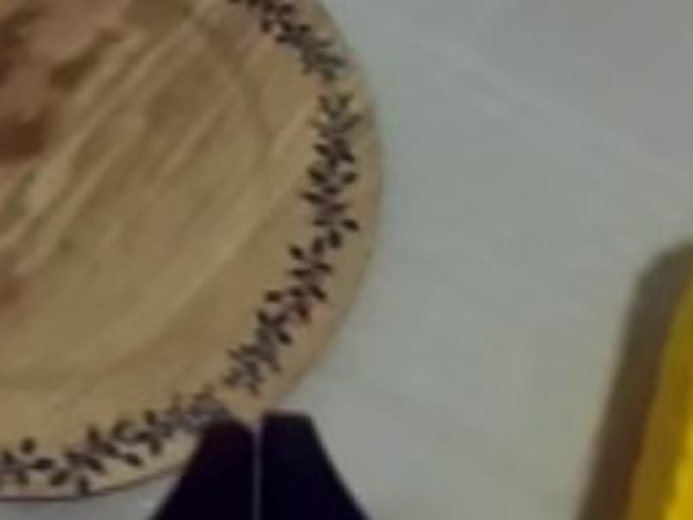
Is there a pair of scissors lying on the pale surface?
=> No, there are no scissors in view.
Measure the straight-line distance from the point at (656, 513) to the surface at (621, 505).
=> 96 mm
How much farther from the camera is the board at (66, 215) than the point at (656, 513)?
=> 107 mm
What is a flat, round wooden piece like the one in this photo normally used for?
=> It is normally used for serving or holding food.
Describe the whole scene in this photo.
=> A round wooden plate or board with a dark leafy pattern around its rim lies on a pale, whitish surface. Part of a bright yellow object shows at the right edge, with a shadow beside it. Two dark gripper fingers reach in from the bottom.
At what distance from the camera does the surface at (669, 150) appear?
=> 514 mm
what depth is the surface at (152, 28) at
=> 498 mm
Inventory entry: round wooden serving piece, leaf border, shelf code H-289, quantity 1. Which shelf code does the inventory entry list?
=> H-289
